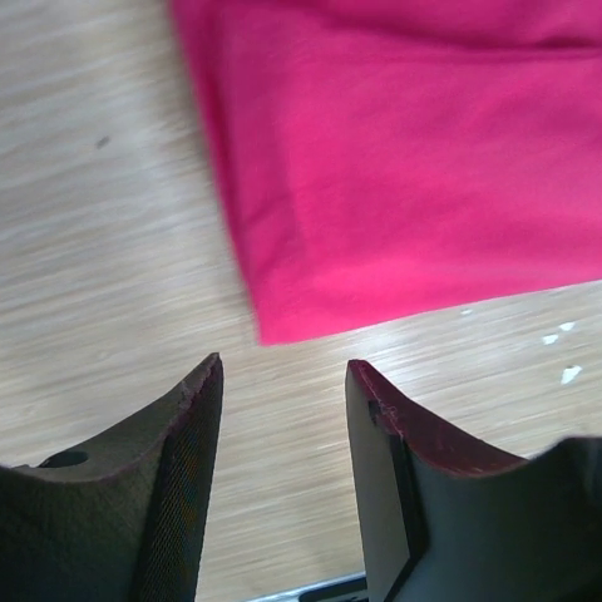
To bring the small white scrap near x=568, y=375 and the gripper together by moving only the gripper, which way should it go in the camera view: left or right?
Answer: Right.
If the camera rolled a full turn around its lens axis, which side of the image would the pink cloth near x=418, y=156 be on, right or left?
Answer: Right.
